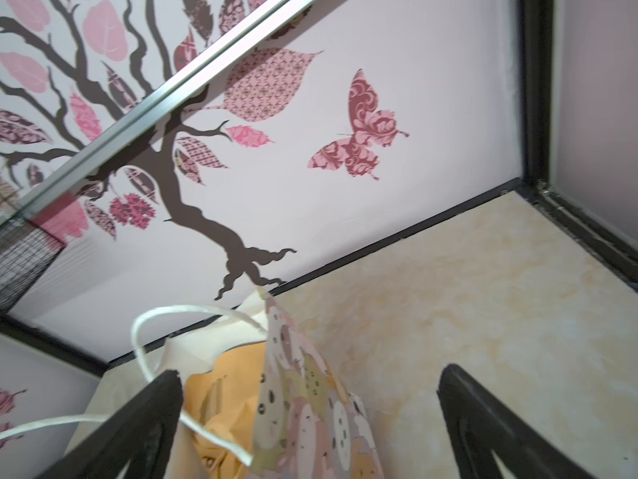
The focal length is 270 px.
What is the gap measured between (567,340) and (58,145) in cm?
78.4

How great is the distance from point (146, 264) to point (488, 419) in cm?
69.7

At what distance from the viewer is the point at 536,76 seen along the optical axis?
406 mm

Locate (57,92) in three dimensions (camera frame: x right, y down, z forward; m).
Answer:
(-0.398, -0.210, 0.383)

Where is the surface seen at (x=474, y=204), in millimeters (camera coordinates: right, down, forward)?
(311, -66, 547)

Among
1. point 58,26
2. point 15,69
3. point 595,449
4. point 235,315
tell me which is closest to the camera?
point 235,315

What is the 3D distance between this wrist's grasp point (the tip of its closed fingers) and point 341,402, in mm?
218

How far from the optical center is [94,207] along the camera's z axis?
1.674 feet

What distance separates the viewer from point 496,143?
502 millimetres

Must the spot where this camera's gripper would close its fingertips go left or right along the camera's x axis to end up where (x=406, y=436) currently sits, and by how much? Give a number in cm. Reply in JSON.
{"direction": "right", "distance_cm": 11.2}

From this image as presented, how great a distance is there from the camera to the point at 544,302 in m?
0.366

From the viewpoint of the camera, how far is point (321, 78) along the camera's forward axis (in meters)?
0.415

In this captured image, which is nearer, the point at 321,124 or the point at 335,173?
the point at 321,124

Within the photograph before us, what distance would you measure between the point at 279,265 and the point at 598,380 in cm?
52.4

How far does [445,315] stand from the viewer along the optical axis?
0.416 meters

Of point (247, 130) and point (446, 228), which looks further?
point (446, 228)

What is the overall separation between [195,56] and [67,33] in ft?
0.549

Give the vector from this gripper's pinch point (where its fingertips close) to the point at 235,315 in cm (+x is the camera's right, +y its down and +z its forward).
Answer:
(-7.4, 2.0, 15.5)

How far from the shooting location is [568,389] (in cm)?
30.7

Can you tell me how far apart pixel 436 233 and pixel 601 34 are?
1.025 ft

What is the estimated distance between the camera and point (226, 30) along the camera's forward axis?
36.1 cm

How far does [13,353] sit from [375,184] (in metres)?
0.962

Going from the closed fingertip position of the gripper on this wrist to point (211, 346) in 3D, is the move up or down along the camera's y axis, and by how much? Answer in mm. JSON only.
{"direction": "down", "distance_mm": 64}

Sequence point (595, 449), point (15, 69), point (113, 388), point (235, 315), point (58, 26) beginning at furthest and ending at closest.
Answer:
point (113, 388) > point (15, 69) > point (58, 26) > point (595, 449) > point (235, 315)

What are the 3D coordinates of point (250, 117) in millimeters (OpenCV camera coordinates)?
(-116, -194, 441)

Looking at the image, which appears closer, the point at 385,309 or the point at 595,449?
the point at 595,449

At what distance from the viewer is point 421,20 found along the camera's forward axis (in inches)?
14.97
